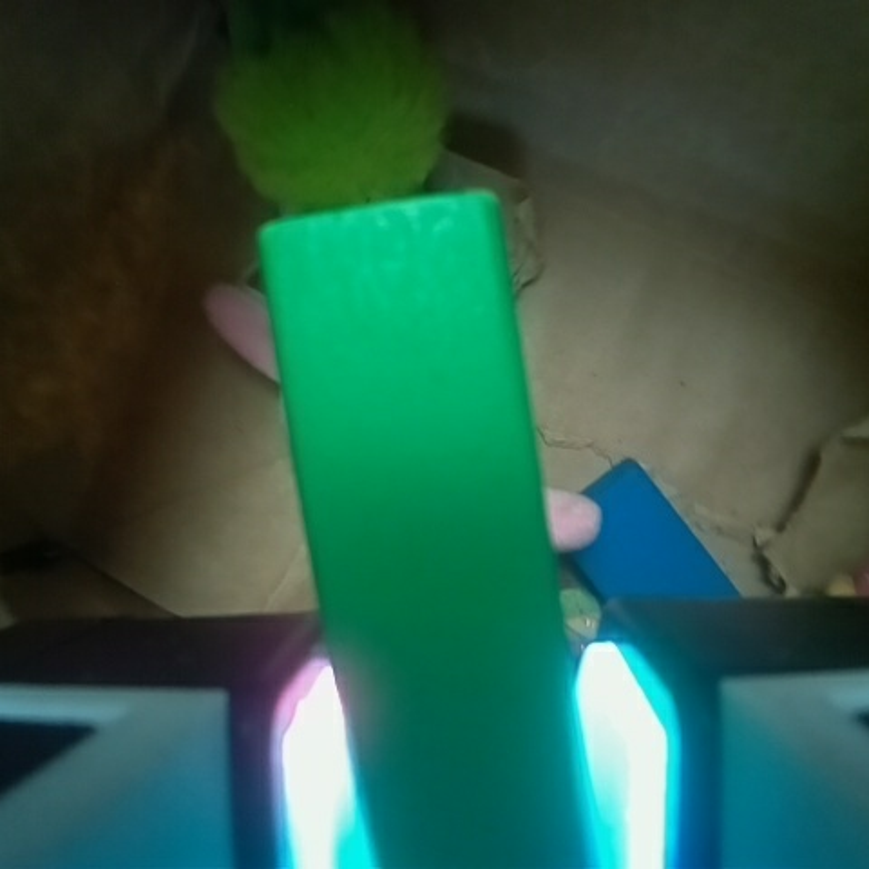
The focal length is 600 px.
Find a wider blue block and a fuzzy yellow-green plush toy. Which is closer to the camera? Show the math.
Wider blue block: at (649, 536), depth: about 16.5 cm
Fuzzy yellow-green plush toy: at (334, 102), depth: about 12.1 cm
Compare the depths: 12.1 < 16.5
Closer: fuzzy yellow-green plush toy
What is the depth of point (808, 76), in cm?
12.4
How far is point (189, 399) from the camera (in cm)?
18.1
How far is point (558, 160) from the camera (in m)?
0.171
